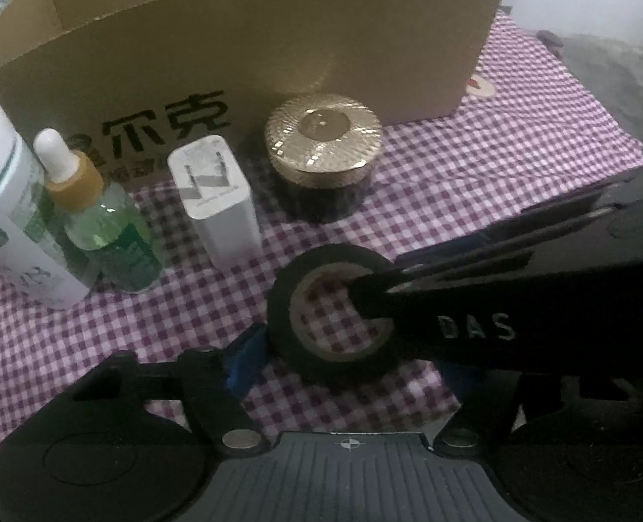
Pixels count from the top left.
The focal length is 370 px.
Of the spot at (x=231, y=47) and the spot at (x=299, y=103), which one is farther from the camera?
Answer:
The spot at (x=299, y=103).
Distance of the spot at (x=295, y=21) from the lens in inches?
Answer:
5.4 inches.
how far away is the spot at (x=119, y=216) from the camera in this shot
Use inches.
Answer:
5.2 inches.
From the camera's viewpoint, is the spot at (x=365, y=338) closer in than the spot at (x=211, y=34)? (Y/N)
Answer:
N.
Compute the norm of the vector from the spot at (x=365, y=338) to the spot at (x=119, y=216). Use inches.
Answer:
4.6 inches.
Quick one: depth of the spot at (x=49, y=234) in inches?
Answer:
5.0 inches.
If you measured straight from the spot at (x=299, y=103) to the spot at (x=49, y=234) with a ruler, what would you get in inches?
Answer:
5.2 inches.
